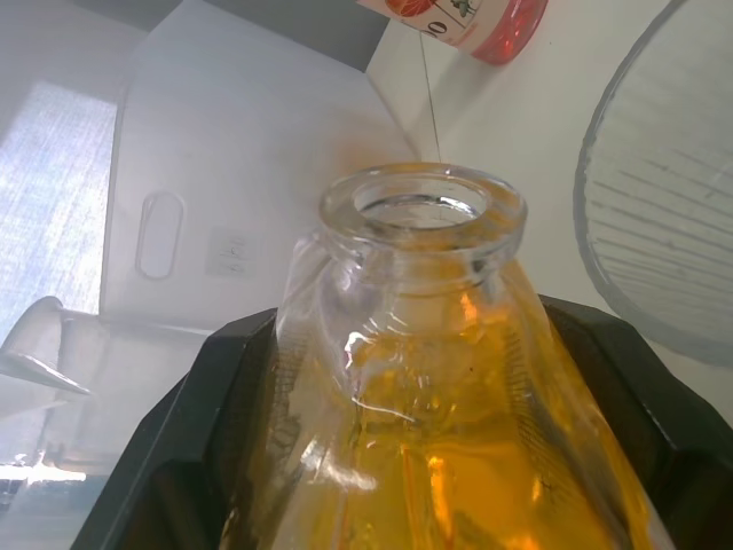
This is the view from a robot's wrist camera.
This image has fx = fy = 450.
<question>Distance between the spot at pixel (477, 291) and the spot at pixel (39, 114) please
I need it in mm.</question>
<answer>The direct distance between the spot at pixel (477, 291) and the spot at pixel (39, 114) works out to 661 mm.</answer>
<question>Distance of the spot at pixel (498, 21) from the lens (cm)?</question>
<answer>The spot at pixel (498, 21) has a depth from the camera of 27.7 cm.</answer>
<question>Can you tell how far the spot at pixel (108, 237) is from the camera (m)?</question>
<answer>In this image, the depth of the spot at pixel (108, 237) is roughly 0.332 m.</answer>
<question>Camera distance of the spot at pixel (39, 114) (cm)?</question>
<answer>The depth of the spot at pixel (39, 114) is 55.1 cm.</answer>
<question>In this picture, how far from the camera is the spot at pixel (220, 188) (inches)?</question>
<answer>From where the picture was taken, the spot at pixel (220, 188) is about 12.7 in away.</answer>
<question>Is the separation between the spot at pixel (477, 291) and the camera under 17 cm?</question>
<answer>yes</answer>
